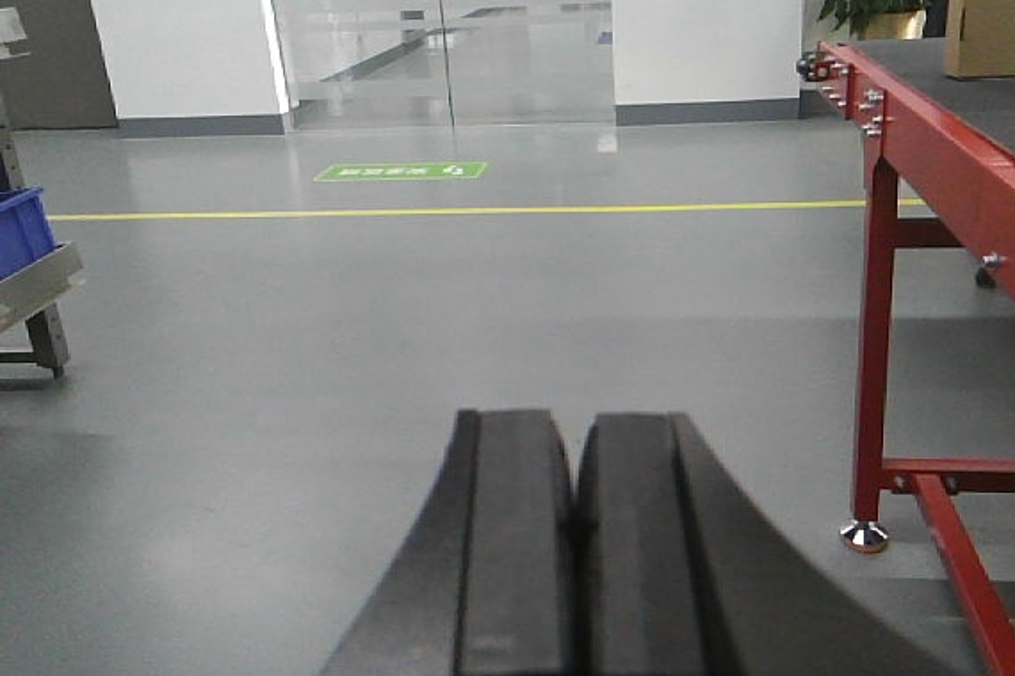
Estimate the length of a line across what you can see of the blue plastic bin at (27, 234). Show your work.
Real span ≈ 16.7 cm
Edges: (27, 189), (27, 264)
Span in pixels = 264 − 189 = 75 px
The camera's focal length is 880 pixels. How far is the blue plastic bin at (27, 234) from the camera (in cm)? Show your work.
Depth = focal length × real span ÷ span in pixels = 880 × 16.7 ÷ 75 = 195.9 cm
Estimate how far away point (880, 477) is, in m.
1.434
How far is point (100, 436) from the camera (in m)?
1.941
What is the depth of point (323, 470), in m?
1.768
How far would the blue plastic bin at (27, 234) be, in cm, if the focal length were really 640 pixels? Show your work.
Depth = focal length × real span ÷ span in pixels = 640 × 16.7 ÷ 75 = 142.5 cm
